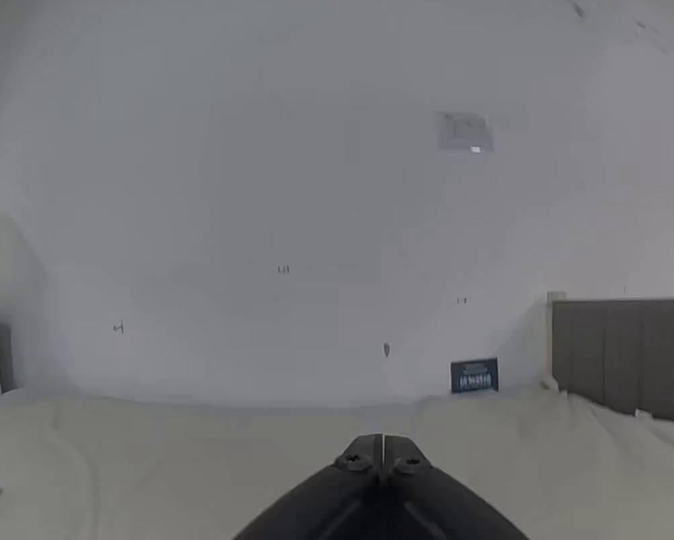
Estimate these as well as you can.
What's the distance to point column 257, row 85 from the camera position?

Around 1.35m

Tell me how far into the scene point column 410, row 469 sits, measured from the camera.

Around 0.09m

Identify whichever of point column 127, row 507 and point column 112, row 188 lies farther from the camera.

Point column 112, row 188

Report the point-to-point distance between point column 410, row 469 and point column 127, row 507.

Around 0.66m

What's the depth of point column 602, row 223 in this frame?

Around 1.29m

How far away does point column 662, row 15 sit from the point where this was shot?

Around 1.39m

What distance separates point column 237, row 327 from the camera?

Around 1.27m

